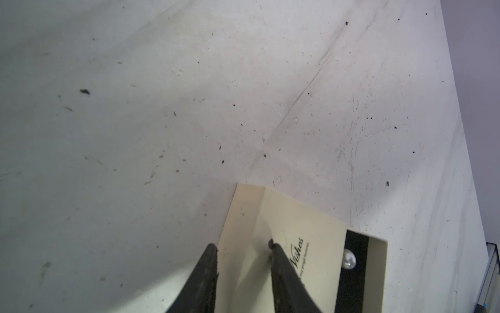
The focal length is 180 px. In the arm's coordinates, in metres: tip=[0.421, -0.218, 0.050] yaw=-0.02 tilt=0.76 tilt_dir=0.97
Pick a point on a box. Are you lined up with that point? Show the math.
Box: pixel (266, 215)
Going straight down, the gripper lands at: (246, 253)
Offset right in the image: about 0.009 m
Offset up in the image: about 0.019 m
Image right, in the arm's axes = (cos(yaw), sin(yaw)) = (cos(-0.02), sin(-0.02)) = (1.000, -0.020)
Image up, in the arm's axes = (-sin(yaw), cos(yaw)) = (0.020, 1.000)
Move = offset right * image right + offset up * image up = 0.009 * (1.000, -0.020) + 0.019 * (0.020, 1.000) = (0.009, 0.019) m
Target = tip + move = (0.421, -0.218) + (0.009, 0.019) = (0.430, -0.199) m
Distance to move = sqrt(0.009^2 + 0.019^2) = 0.021 m
Lined up (within 0.02 m)? 0.021 >= 0.02, so no
